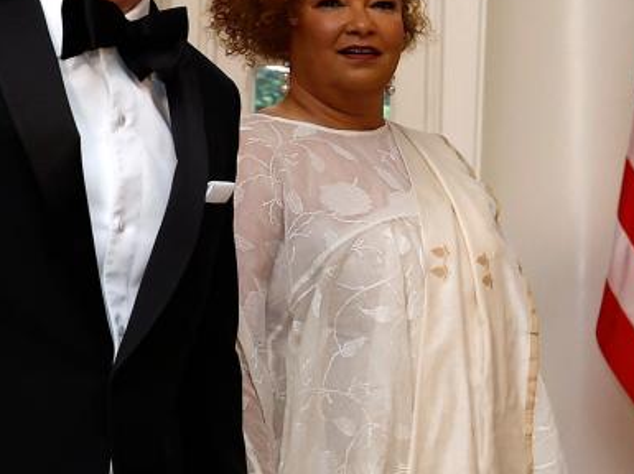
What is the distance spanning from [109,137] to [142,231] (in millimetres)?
90

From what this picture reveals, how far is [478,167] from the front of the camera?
168 inches

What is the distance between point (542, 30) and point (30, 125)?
2.88 metres

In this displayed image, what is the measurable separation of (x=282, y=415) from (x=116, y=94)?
1.46 metres

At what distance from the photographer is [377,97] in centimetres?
319

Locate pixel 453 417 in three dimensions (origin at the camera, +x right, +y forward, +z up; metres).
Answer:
(0.23, 2.98, -0.30)

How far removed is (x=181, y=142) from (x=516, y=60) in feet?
8.87

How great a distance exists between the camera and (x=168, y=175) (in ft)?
5.18

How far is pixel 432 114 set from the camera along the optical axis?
427cm

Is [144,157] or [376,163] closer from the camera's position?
[144,157]

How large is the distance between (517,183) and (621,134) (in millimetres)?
267

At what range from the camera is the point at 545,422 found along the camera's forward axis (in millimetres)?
3196

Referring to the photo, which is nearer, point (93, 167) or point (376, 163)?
point (93, 167)

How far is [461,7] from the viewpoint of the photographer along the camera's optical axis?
4.26 metres

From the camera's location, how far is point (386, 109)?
4.31 m

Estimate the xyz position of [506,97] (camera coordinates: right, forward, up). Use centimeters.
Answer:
(45, 422, 33)

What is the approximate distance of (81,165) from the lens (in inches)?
56.9

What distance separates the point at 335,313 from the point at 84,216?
1541 millimetres

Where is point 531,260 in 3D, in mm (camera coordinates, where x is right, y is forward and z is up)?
(500, 4173, -55)

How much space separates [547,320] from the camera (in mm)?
4151
